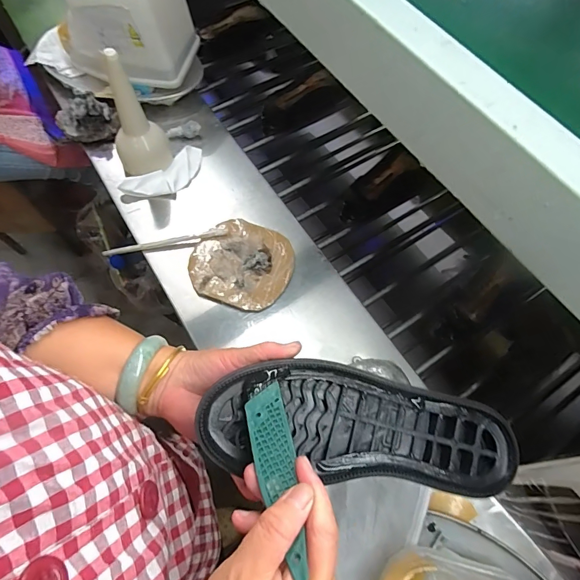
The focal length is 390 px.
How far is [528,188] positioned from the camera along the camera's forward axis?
285 mm

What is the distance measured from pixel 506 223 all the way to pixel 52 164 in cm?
108.4

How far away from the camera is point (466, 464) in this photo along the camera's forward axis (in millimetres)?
316

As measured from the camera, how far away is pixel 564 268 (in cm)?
29.0

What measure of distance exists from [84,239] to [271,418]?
971 mm

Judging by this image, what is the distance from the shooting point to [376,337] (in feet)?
1.880

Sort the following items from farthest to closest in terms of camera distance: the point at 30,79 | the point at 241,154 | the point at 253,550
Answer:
1. the point at 30,79
2. the point at 241,154
3. the point at 253,550

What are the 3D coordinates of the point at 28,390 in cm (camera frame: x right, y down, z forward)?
(-14.3, 5.5, 21.2)

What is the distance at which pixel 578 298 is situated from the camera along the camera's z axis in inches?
11.40

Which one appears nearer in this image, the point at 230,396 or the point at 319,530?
the point at 319,530

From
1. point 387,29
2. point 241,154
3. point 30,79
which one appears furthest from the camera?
point 30,79

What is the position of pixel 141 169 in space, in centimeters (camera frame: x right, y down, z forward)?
(-25.3, -20.6, 65.9)

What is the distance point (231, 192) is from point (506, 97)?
1.540ft

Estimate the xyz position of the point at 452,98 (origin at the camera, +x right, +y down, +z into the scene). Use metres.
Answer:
(0.126, -0.149, 0.301)

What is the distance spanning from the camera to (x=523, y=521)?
1.501ft

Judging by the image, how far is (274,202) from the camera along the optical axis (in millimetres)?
673

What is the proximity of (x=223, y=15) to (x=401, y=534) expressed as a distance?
101.2 cm

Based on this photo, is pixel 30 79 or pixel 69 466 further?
pixel 30 79

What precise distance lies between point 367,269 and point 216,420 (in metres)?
0.655

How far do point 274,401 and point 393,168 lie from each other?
0.541 m

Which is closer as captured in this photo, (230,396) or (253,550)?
(253,550)

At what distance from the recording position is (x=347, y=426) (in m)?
0.312

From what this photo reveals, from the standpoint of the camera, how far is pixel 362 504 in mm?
441
